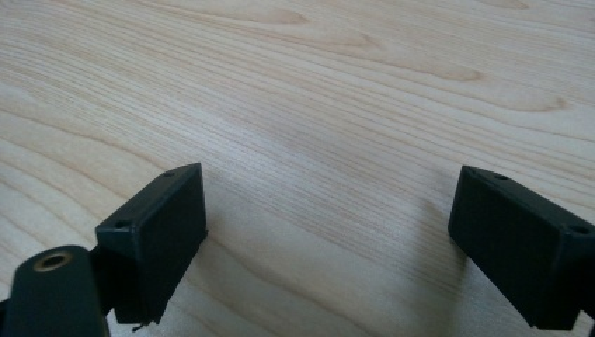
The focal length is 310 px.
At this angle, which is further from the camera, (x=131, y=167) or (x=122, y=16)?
(x=122, y=16)

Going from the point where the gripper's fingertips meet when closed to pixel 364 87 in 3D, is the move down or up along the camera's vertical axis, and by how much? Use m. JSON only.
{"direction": "up", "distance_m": 0.040}

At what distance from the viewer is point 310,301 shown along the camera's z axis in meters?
0.090

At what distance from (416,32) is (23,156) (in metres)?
0.172

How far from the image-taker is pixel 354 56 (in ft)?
0.447

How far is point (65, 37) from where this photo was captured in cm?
14.3

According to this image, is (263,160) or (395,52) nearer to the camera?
(263,160)

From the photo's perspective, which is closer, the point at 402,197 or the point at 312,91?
the point at 402,197

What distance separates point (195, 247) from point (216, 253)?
12mm

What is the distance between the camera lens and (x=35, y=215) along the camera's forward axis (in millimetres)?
102

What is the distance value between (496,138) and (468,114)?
0.045 ft

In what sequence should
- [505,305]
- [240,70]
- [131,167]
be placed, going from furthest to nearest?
1. [240,70]
2. [131,167]
3. [505,305]

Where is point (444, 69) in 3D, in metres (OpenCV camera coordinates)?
(0.064, -0.043, 0.132)

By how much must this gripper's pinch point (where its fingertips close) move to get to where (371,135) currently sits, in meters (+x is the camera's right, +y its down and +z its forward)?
(0.020, -0.019, 0.005)

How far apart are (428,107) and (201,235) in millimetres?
99

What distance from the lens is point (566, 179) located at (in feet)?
0.355

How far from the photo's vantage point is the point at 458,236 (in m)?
0.095

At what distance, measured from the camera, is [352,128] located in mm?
119

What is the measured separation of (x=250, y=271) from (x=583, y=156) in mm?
127

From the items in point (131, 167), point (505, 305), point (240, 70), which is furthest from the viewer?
point (240, 70)

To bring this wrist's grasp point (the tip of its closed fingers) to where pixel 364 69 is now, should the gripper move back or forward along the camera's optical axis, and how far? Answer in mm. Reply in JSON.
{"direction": "forward", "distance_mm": 20}

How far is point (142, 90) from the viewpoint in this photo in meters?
0.128

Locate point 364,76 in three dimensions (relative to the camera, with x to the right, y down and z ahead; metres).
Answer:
(0.029, -0.039, 0.131)

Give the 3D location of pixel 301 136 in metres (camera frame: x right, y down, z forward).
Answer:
(0.002, -0.012, 0.117)

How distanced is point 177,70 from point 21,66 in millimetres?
70

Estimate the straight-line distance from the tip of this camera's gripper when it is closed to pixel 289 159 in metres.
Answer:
0.015

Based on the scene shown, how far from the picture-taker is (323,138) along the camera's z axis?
116mm
